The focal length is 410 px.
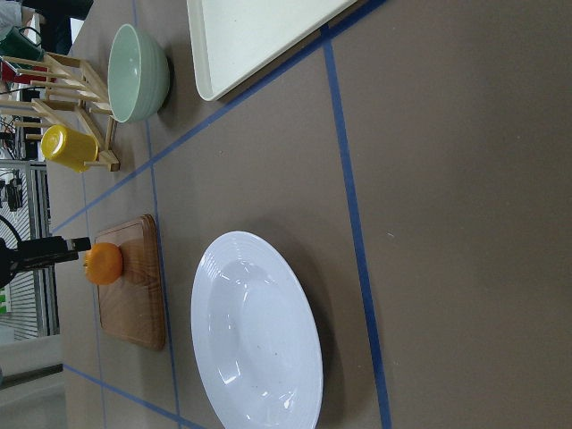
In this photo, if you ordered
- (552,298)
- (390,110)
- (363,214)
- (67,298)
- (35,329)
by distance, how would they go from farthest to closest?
1. (35,329)
2. (67,298)
3. (363,214)
4. (390,110)
5. (552,298)

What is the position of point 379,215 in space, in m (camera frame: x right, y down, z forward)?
(0.073, 0.002, 0.323)

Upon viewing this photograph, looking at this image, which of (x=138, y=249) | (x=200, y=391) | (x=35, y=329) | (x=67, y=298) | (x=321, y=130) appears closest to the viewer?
(x=321, y=130)

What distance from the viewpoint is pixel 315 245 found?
1.243 feet

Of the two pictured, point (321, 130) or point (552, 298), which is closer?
point (552, 298)

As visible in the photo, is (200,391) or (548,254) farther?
(200,391)

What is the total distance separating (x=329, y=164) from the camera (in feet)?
1.186

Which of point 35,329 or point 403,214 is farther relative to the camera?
point 35,329

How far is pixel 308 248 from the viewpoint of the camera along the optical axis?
0.386 meters

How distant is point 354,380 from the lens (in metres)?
0.348

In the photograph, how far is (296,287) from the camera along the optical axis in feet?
1.143

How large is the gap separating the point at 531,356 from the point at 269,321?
244 millimetres

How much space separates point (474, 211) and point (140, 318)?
22.89 inches

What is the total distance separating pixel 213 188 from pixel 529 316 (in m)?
0.374

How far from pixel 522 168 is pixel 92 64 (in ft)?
2.948

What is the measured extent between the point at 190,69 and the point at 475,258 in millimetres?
438

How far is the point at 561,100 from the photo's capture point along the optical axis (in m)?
0.226

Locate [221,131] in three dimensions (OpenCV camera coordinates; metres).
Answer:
(-0.078, -0.098, 0.497)

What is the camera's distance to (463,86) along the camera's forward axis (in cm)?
26.8

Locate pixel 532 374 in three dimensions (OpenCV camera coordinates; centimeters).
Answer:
(14.5, 9.5, 24.2)

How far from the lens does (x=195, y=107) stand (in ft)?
1.783

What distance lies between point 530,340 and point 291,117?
10.50 inches

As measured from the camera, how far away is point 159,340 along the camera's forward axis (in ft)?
2.102
